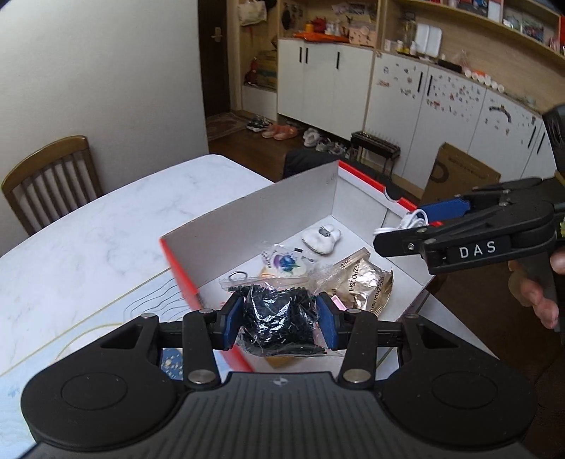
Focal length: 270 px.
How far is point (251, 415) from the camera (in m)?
0.046
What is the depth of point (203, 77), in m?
2.471
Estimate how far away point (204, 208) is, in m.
0.466
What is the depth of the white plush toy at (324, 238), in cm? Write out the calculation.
True size ≈ 4.8 cm
Edge pixels: (307, 228), (335, 245)
Size in the image = √((335 − 307)² + (245 − 228)²) = 33 px
Distance = focal length × true size ÷ size in the image = 270 × 4.8 ÷ 33 = 39.3 cm
